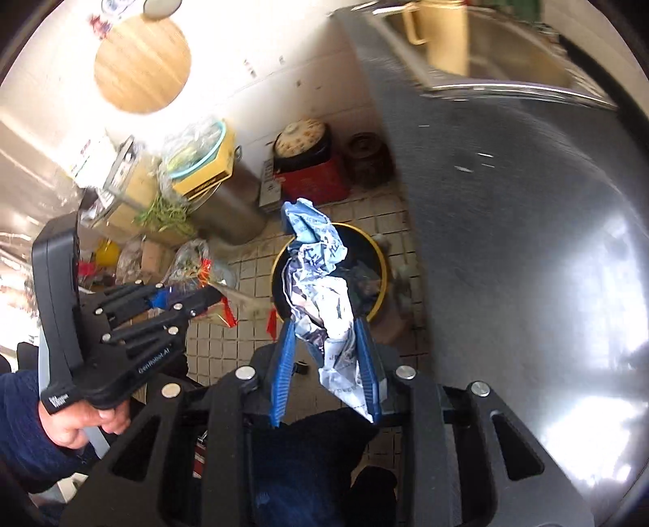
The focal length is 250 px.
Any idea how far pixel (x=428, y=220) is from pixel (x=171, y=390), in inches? Straight line: 7.8 in.
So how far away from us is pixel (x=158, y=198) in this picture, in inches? Somewhere near 34.9 in.
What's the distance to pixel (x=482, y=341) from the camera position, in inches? The camera is 5.8 in from pixel (x=482, y=341).
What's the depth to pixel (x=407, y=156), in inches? Somewhere near 8.4 in.
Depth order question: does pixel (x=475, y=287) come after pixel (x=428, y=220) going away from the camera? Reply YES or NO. NO.
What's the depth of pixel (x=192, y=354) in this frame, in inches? About 46.3 in from the camera.
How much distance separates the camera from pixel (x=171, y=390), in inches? Estimated at 2.5 in.
